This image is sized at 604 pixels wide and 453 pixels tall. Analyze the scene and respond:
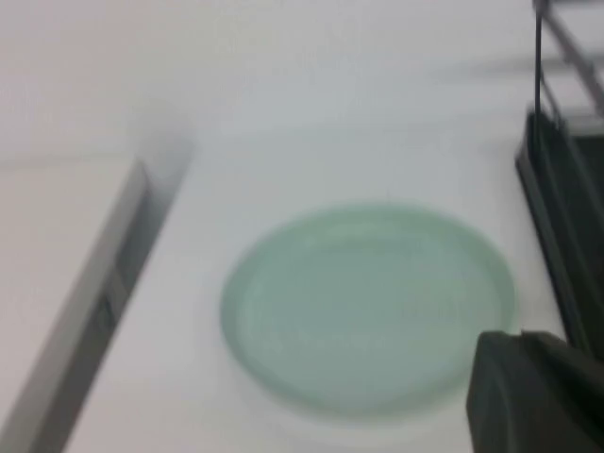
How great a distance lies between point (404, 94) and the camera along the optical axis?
544mm

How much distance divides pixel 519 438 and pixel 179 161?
0.563 m

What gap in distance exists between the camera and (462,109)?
0.547 metres

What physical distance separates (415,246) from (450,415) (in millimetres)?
157

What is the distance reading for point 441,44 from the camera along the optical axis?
514mm

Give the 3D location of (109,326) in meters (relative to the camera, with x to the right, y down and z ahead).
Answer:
(-0.161, 0.074, 0.492)

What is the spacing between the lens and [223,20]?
517 millimetres

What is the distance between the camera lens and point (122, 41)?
539 millimetres

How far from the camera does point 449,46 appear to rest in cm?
51.4

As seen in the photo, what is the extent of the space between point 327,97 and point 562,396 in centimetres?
49.0

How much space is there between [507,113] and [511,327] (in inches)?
10.39

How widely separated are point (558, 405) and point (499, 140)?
520 mm

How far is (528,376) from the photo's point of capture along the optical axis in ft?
0.307

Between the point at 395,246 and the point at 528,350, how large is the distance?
0.359m

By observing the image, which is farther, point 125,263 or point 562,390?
point 125,263

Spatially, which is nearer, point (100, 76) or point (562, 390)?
point (562, 390)

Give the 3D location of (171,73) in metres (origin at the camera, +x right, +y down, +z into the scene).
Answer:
(-0.122, -0.160, 0.552)

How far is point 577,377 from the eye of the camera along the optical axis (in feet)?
0.307

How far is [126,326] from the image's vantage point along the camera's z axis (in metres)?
0.426

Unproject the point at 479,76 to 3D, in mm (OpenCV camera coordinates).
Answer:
(166, -149, 528)

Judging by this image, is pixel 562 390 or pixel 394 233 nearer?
pixel 562 390
